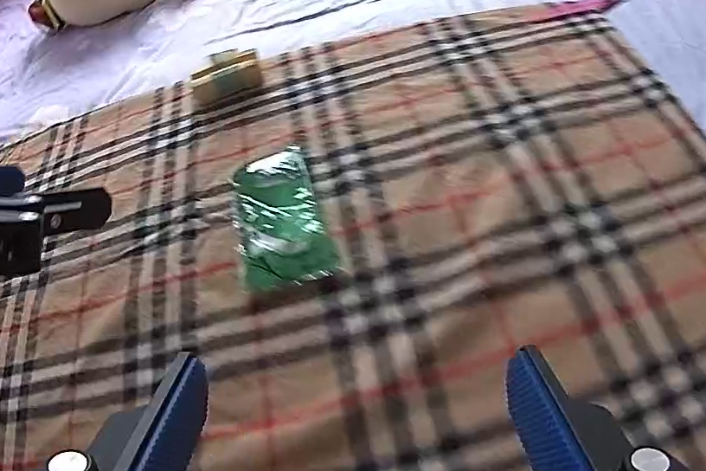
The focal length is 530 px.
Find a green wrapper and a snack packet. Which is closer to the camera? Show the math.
Green wrapper: at (281, 231), depth ≈ 25.4 cm
Snack packet: at (229, 74), depth ≈ 34.2 cm
Depths: 25.4 < 34.2
Closer: green wrapper
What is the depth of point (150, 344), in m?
0.235
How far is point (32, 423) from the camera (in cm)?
21.5
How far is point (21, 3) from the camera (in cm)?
128.6
